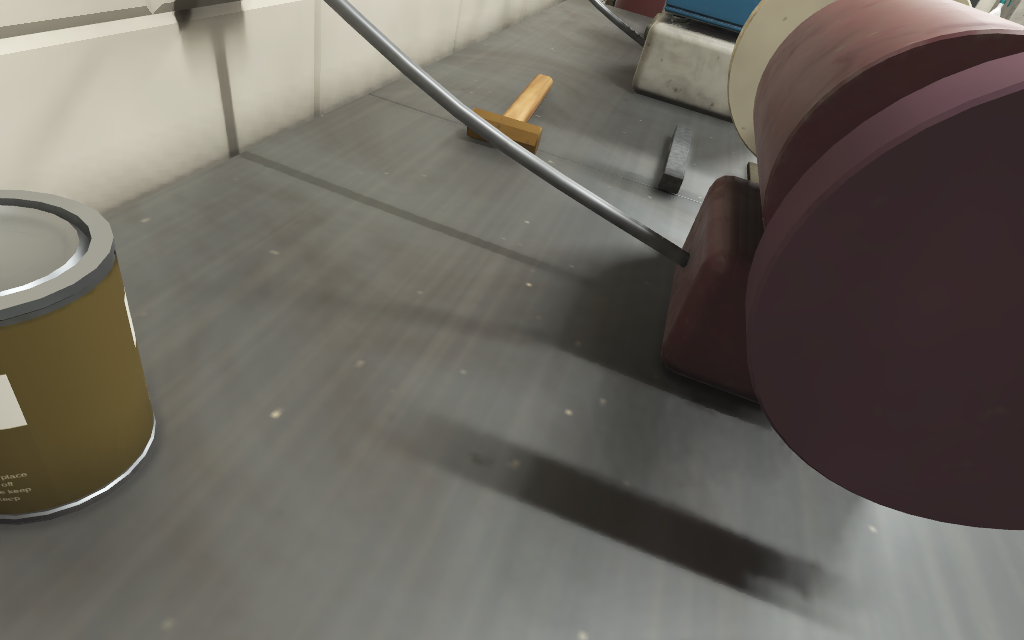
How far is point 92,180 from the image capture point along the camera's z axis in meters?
0.41

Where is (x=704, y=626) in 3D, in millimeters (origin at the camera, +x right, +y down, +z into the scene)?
(89, 141, 272)

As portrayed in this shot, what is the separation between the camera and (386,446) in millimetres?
313

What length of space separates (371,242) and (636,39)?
0.80 metres

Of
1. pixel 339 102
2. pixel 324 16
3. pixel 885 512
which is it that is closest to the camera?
pixel 885 512

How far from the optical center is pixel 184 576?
241 millimetres

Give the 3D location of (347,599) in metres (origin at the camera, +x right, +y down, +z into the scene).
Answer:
(-0.069, 0.117, 0.248)

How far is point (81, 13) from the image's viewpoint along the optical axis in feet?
1.18

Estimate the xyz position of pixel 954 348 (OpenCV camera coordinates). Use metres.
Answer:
(0.144, 0.009, 0.193)

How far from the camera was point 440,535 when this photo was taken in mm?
280

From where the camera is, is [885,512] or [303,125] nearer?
[885,512]

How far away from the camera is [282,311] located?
0.38 m

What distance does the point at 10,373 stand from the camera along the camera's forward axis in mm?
202

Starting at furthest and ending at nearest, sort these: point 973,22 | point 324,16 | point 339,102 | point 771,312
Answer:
point 339,102, point 324,16, point 973,22, point 771,312

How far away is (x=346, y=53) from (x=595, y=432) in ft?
1.73

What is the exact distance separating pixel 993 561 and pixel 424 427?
0.34 meters

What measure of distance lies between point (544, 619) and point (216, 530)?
0.489 ft

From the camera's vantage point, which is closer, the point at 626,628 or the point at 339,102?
the point at 626,628

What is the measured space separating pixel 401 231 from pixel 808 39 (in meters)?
0.32

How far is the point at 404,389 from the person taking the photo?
0.35 meters

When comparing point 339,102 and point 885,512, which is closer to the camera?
point 885,512

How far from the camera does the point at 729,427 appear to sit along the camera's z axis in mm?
382

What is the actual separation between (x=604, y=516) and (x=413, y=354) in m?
0.15
